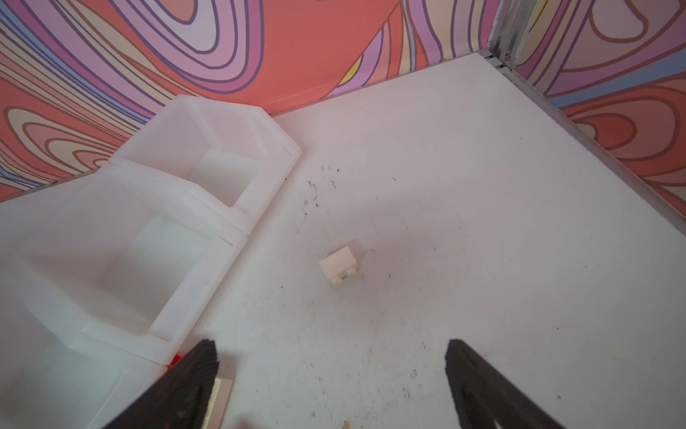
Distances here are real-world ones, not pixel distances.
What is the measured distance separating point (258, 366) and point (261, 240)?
11.6cm

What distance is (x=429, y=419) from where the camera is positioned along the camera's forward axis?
0.187m

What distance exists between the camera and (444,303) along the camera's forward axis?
226 millimetres

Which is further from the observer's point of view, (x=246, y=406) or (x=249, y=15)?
(x=249, y=15)

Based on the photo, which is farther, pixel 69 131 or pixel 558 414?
pixel 69 131

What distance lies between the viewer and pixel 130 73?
0.338 m

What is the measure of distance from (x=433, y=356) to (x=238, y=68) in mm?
425

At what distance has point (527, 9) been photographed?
38.3cm

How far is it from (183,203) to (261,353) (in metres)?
0.149

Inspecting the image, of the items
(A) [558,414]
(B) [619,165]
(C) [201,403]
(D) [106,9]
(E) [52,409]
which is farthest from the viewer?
(B) [619,165]

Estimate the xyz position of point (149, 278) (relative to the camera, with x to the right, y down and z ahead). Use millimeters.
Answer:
(-220, 67, 268)

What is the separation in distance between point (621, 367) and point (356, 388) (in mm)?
190

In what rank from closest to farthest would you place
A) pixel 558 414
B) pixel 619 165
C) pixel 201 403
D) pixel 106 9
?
pixel 201 403 < pixel 558 414 < pixel 106 9 < pixel 619 165

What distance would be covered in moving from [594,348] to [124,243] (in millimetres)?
476

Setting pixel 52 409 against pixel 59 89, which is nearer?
pixel 52 409

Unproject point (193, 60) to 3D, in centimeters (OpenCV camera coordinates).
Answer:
(-21.8, -21.0, 34.6)

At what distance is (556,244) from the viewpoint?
24.1cm

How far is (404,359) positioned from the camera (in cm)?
20.7

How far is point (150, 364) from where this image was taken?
206 mm

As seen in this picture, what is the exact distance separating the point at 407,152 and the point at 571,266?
18.8cm

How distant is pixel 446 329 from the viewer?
0.215 metres

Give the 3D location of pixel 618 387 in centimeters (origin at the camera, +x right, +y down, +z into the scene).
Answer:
(19.0, 11.2, 18.7)

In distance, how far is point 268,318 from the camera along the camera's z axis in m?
0.236
